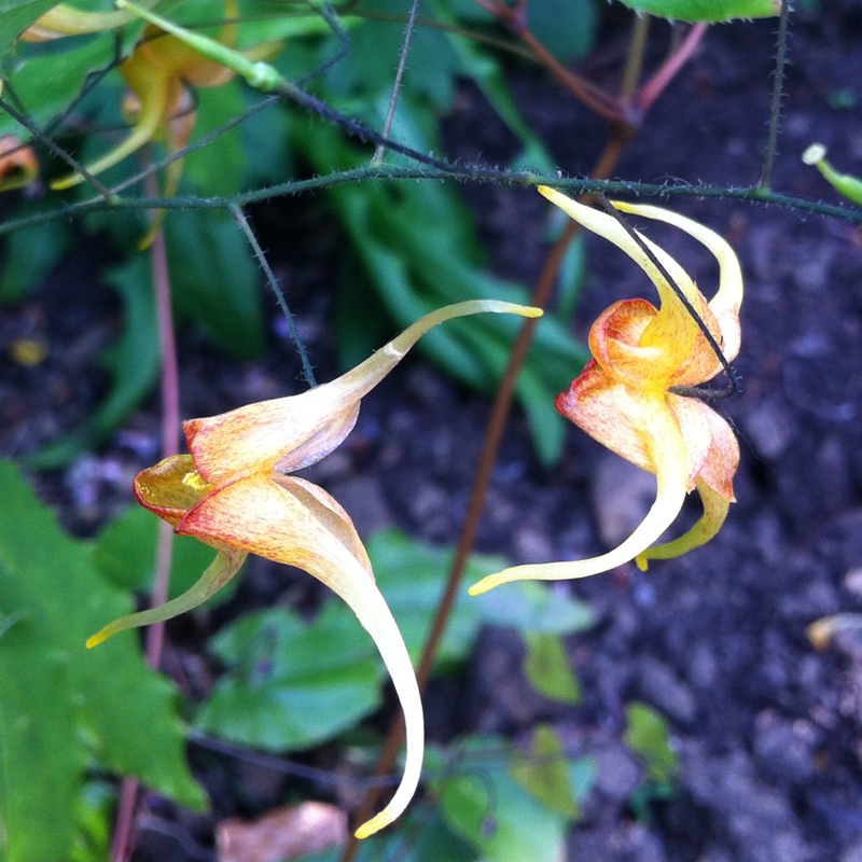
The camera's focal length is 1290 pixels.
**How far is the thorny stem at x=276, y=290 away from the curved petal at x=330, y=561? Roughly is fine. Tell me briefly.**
The distance is about 0.02m.

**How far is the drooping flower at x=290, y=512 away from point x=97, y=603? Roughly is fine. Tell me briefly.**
The distance is about 0.06m.

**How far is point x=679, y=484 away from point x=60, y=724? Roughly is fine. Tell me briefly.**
The distance is about 0.07m.

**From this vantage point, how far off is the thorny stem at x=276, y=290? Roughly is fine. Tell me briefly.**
0.09m.

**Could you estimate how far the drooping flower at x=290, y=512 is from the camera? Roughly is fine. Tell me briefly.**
Roughly 0.09m.

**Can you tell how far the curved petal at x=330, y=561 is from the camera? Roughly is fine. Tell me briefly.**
That's 0.09m.

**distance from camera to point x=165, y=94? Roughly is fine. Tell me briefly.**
0.13m.

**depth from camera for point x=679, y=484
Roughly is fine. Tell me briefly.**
Its depth is about 0.09m.

